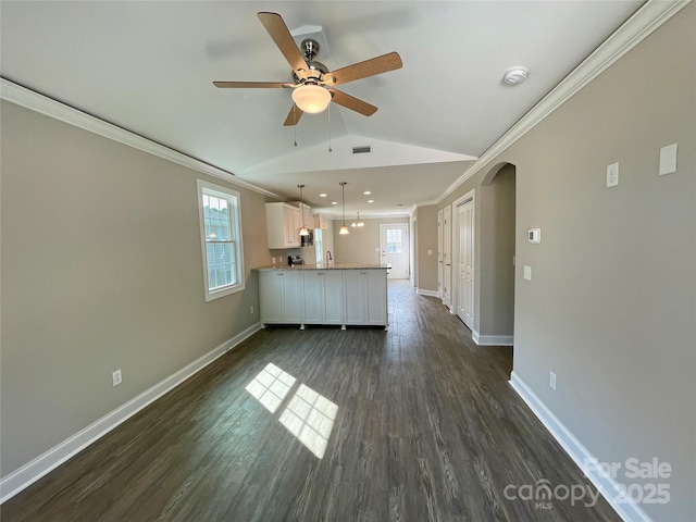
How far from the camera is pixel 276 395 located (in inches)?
102

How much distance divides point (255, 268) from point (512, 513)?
417cm

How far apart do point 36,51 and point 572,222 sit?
11.3 ft

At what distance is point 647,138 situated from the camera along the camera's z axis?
4.11 feet

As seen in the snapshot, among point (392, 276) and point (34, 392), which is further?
point (392, 276)

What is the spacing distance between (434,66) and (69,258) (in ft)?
9.86

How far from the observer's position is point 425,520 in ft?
4.56

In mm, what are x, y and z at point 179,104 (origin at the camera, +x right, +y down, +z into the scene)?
(-1421, -1320, 2209)

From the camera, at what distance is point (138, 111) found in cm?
213

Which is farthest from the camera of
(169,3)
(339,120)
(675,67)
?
(339,120)

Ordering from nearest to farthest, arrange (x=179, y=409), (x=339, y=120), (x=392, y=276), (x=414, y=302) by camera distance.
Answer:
(x=179, y=409), (x=339, y=120), (x=414, y=302), (x=392, y=276)

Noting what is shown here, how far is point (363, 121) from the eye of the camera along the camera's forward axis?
2988 mm

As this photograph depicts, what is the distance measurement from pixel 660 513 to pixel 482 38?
2.62 metres

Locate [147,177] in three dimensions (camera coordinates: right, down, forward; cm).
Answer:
(-196, -81, 254)

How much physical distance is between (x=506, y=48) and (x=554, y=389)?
2423 millimetres

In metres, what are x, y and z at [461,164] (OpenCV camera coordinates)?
(1.53, -1.30, 3.52)

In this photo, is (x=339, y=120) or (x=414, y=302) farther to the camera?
(x=414, y=302)

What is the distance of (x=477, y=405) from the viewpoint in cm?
235

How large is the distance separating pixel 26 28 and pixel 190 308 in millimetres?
2477

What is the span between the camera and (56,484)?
5.49ft

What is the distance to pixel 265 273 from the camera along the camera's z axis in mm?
4613

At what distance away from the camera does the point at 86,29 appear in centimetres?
144

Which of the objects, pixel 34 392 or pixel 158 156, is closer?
pixel 34 392
